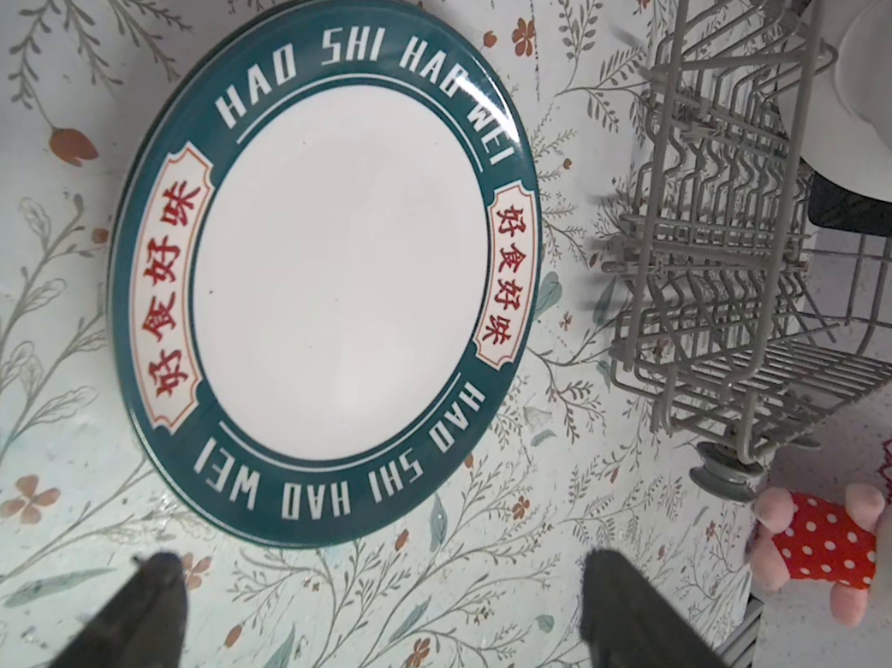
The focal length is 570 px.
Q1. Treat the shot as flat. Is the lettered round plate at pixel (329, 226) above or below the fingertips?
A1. In the shot, the lettered round plate at pixel (329, 226) is above the fingertips.

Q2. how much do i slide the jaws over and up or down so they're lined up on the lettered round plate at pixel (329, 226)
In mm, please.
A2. That's 25 mm left and 8 mm up.

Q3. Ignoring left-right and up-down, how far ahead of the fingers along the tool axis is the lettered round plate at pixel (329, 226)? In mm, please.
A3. 118 mm from the fingertips.

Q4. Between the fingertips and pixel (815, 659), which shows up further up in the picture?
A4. The fingertips are further up in the picture.

